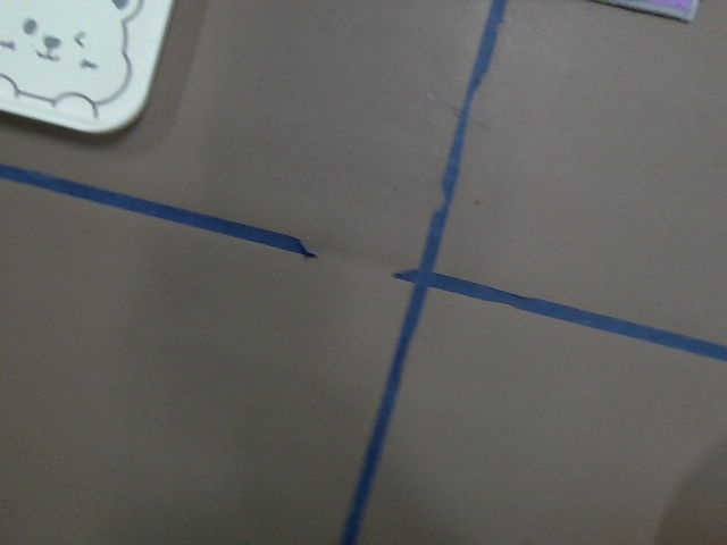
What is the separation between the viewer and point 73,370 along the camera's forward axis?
349mm

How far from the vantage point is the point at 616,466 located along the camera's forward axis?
13.75 inches

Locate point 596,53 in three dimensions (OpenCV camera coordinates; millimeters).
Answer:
(154, -144, 349)

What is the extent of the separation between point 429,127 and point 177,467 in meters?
0.281

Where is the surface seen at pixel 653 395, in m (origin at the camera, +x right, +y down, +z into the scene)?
(0.192, 0.083, 0.349)

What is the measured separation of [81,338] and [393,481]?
0.228m

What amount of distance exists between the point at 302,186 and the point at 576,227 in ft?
0.603

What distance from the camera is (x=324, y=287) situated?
0.349m

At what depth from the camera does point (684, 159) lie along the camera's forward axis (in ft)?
1.144

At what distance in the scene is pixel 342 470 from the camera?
1.146 ft

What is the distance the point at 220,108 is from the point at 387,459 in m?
0.258

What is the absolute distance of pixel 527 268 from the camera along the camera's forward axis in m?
0.349

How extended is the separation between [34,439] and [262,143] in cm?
24.9

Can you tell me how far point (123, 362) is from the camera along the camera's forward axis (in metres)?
0.349

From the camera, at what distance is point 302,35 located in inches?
13.73

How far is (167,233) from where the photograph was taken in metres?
0.349

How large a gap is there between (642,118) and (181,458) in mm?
381

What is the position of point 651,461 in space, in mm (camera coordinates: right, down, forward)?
(191, 127, 349)
